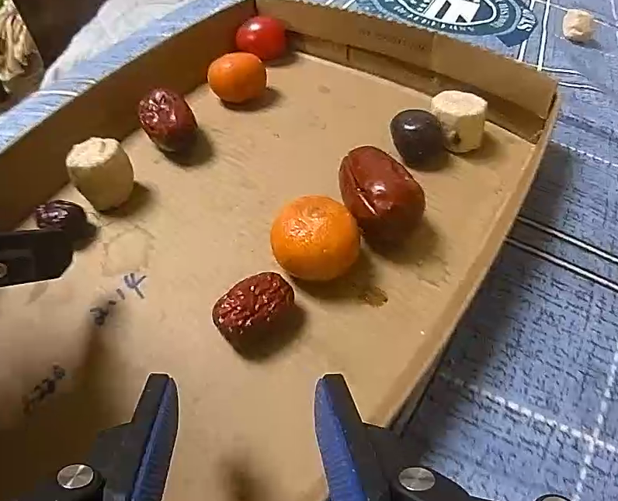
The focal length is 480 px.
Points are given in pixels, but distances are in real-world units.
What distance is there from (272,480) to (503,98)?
208mm

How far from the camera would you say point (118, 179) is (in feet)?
0.651

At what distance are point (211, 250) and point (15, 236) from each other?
0.080 meters

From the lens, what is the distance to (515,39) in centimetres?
30.4

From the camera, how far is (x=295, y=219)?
0.551ft

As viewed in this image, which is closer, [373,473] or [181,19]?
[373,473]

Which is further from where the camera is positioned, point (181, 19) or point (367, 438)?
point (181, 19)

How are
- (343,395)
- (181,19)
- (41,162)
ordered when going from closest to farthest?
1. (343,395)
2. (41,162)
3. (181,19)

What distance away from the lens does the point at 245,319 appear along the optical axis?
6.04 inches

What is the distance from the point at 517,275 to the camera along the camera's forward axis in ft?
0.601

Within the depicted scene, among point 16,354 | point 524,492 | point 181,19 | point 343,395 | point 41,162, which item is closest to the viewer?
point 343,395

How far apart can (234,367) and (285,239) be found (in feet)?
0.157

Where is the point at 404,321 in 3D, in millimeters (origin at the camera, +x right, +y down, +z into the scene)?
(35, 25, 170)

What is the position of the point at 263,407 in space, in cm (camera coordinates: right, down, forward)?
(-1.4, 5.2, 15.0)

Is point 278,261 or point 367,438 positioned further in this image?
point 278,261

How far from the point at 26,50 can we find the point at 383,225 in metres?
1.810

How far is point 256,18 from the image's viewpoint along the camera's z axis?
10.75 inches

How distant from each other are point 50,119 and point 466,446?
23.5 cm

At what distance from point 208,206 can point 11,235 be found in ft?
0.301

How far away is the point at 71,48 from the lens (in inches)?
27.00

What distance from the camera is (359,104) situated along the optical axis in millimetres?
252

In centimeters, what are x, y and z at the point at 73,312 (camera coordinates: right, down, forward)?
(-9.4, 2.5, 17.4)

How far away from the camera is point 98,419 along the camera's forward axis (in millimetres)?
146
